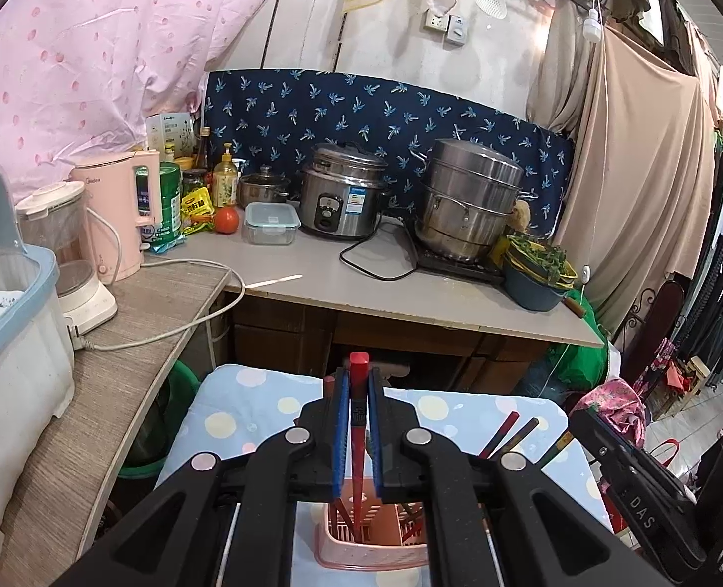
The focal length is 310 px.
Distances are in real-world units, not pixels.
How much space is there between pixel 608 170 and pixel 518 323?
30.91 inches

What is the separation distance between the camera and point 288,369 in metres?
0.892

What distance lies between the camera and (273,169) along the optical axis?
107.0 centimetres

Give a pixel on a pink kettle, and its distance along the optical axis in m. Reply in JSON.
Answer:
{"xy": [118, 207], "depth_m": 0.422}

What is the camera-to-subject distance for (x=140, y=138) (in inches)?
25.44

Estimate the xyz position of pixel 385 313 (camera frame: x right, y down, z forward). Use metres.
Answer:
(0.051, 0.043, 0.640)

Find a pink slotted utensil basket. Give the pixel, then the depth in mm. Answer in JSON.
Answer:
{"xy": [372, 546], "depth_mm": 168}

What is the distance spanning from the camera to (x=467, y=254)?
0.830 metres

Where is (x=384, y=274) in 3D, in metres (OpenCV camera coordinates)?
(0.059, -0.048, 0.773)

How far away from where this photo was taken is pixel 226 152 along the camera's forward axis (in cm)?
83.2

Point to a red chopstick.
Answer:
(358, 421)

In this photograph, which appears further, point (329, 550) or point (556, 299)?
point (556, 299)

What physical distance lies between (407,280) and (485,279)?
10.26 inches

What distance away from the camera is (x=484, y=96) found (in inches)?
38.46

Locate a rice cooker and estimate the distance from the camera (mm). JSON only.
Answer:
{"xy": [343, 192], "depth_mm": 803}

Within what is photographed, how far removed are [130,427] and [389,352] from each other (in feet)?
3.414

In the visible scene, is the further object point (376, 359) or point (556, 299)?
point (376, 359)

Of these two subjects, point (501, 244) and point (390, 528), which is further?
point (501, 244)

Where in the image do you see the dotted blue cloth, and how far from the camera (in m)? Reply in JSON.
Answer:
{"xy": [238, 421], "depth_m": 0.384}

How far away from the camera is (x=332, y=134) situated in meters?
0.975

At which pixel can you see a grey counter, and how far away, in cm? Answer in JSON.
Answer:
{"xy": [358, 282], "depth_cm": 71.8}

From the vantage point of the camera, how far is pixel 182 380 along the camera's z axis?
0.597m

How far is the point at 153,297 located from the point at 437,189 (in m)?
0.719
